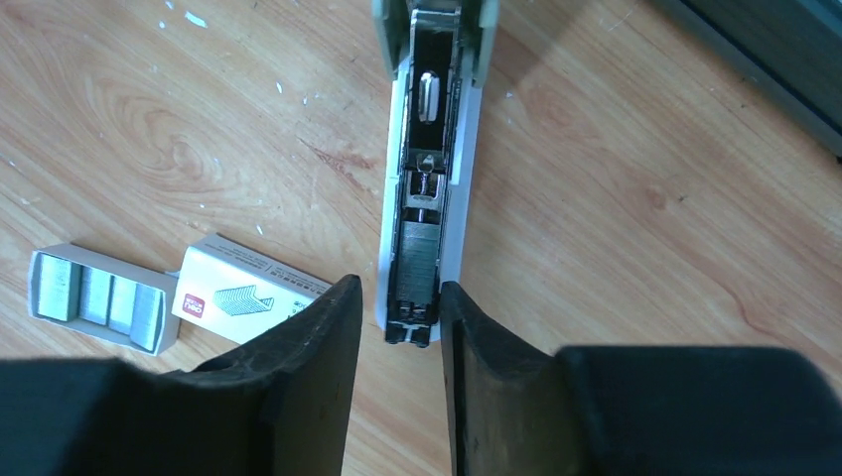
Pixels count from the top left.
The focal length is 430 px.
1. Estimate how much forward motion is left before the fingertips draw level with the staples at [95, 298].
Around 0.9 cm to go.
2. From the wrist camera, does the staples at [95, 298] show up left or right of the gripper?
Left!
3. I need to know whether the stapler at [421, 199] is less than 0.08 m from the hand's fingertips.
Yep
